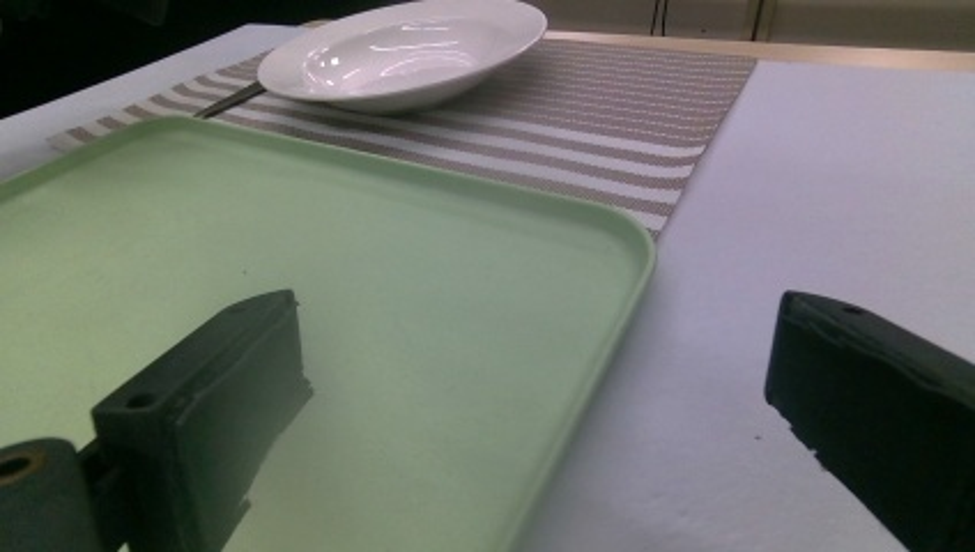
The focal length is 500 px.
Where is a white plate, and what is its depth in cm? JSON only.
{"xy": [394, 58], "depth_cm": 40.8}
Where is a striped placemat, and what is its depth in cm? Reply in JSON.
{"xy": [587, 125], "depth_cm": 29.2}
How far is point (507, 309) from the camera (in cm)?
18.9
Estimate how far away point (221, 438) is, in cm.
6.3
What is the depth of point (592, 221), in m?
0.215
